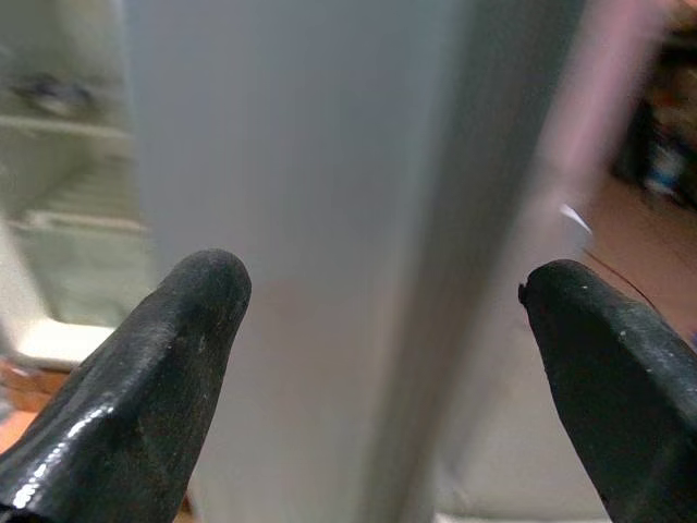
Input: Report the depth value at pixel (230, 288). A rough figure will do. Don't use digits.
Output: nine centimetres
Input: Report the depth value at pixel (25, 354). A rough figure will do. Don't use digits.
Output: seventy-eight centimetres
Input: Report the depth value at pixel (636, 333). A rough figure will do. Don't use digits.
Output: seven centimetres
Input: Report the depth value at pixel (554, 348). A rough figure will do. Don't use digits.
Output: nine centimetres
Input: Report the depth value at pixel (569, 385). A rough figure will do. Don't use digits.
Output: nine centimetres
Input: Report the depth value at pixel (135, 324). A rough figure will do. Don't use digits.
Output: eight centimetres
